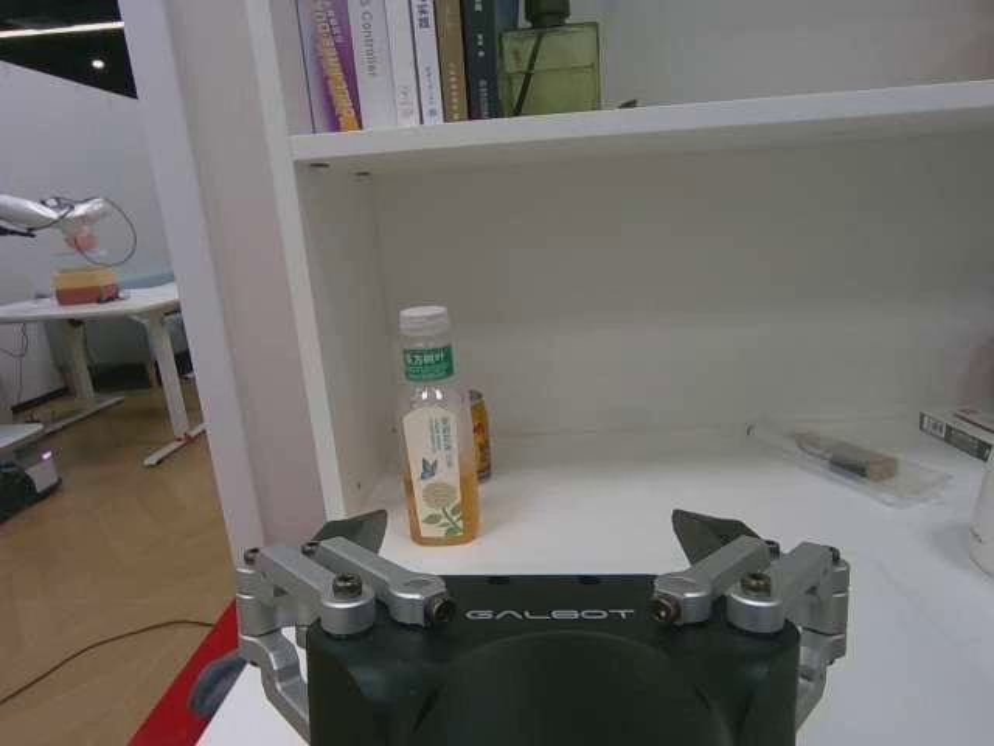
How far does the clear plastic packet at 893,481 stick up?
1.5 cm
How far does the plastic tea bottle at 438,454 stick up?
20.0 cm
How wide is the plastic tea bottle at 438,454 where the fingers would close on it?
5.7 cm
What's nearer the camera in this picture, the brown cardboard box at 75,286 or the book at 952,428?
the book
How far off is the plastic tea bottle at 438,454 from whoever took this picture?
50.4 cm
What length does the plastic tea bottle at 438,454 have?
20.2 cm
